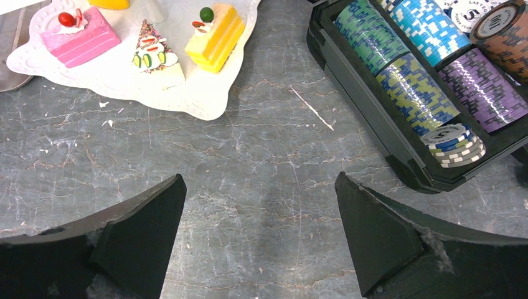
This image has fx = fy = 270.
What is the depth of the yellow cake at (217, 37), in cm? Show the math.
Physical span ≈ 4.7 cm
Edge pixels: (192, 23), (234, 47)
Apparent span = √((234 - 192)² + (47 - 23)²) = 48 px
Depth = focal length × physical span / apparent span = 270 × 4.7 / 48 = 26.4 cm
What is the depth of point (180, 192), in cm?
14.2
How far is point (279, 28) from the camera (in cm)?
32.0
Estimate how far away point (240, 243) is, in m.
0.258
